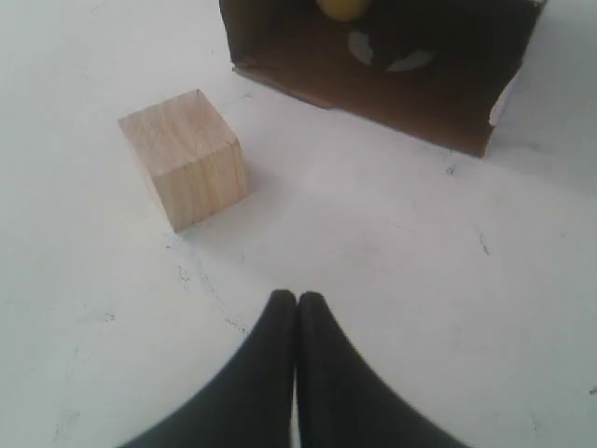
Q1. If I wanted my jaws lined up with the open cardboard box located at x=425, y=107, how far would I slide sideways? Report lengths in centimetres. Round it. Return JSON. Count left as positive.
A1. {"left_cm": -12}

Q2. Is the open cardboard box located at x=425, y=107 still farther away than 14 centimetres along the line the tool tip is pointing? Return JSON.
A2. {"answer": true}

